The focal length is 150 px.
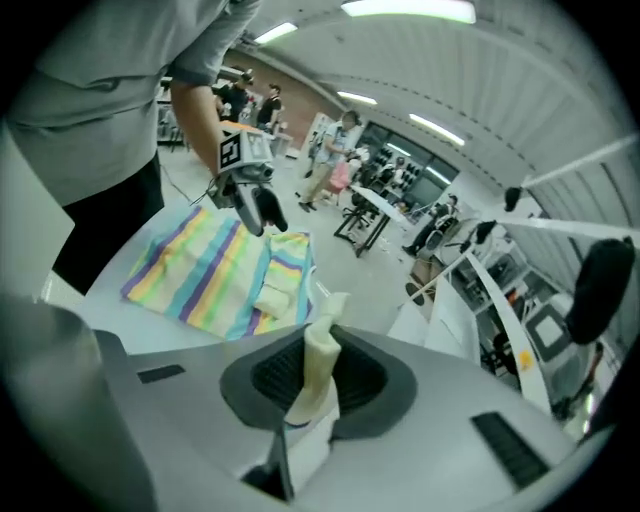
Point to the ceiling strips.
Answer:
(406, 9)

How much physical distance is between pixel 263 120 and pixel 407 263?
5.05m

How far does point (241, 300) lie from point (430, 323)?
99.9 cm

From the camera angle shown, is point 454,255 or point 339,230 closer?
point 339,230

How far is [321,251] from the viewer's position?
5.969 feet

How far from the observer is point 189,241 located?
0.38 m

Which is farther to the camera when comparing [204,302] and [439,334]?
[439,334]

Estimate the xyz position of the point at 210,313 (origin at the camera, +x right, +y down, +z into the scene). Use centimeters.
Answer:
(-26.2, 14.1, 29.4)

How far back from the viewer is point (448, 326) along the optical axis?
2.449ft

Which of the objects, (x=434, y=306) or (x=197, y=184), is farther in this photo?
(x=197, y=184)

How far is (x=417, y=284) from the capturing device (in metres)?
2.38

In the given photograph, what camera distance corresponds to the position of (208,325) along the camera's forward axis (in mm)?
269

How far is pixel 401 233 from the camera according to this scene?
4.02 meters

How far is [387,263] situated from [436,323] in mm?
1735

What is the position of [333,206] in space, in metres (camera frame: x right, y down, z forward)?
(0.229, -0.986, 3.087)

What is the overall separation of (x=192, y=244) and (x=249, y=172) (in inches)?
12.76

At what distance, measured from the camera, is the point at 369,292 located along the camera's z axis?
5.503 ft

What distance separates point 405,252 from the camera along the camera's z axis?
3184mm
